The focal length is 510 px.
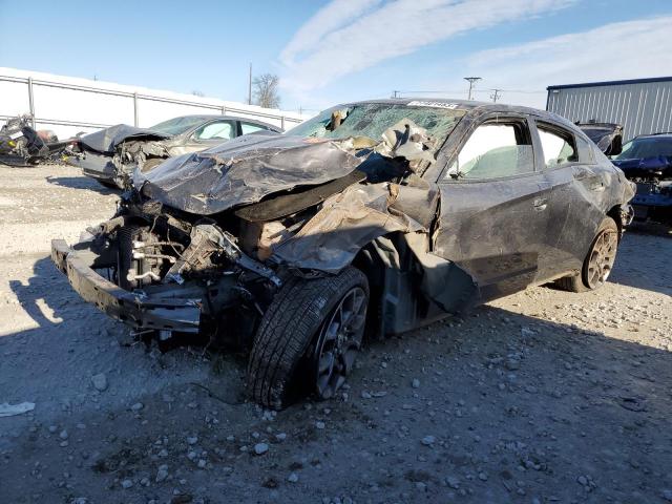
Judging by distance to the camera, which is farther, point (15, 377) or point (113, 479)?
point (15, 377)

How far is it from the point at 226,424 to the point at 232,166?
4.84ft

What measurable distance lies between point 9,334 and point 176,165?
1.64 m

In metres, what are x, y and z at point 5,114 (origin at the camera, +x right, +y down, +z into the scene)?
(-10.54, -4.37, 16.16)

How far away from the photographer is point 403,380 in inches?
129

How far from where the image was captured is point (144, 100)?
19.5 meters

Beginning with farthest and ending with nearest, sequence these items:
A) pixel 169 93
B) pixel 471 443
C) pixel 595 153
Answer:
pixel 169 93 → pixel 595 153 → pixel 471 443

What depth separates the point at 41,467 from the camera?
2293 millimetres

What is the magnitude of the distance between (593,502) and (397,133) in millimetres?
2315

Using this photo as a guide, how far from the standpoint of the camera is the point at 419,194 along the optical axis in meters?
3.23

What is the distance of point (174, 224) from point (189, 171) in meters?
0.37

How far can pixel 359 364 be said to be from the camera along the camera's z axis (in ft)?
11.1

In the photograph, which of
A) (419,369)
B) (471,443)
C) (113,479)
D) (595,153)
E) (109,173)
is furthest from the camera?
(109,173)

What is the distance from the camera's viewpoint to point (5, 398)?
2.80m

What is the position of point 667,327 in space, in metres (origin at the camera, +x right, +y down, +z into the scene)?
(2.95, 0.67, 4.51)

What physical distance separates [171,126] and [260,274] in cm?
824

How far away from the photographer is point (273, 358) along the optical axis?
264 cm

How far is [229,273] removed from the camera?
9.39 feet

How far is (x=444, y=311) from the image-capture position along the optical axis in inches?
133

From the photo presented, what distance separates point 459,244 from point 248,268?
4.88ft

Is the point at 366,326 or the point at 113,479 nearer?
the point at 113,479

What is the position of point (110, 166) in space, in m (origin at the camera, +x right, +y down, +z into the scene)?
(-4.15, -1.58, 9.34)

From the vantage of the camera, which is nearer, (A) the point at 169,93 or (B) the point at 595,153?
(B) the point at 595,153
